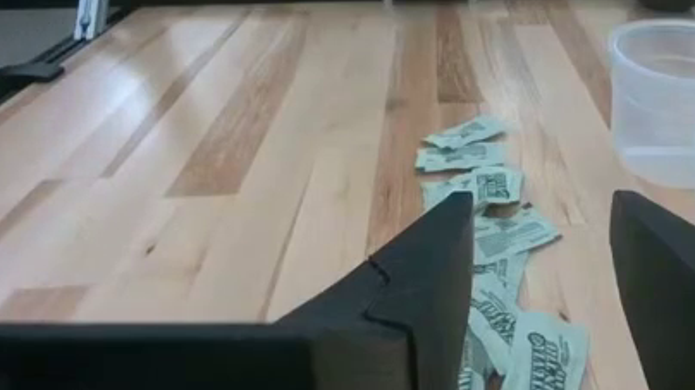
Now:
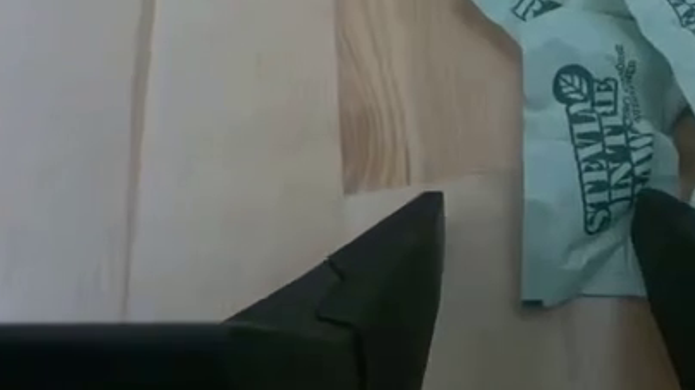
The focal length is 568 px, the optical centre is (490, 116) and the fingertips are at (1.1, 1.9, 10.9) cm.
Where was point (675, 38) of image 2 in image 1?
[488, 334]
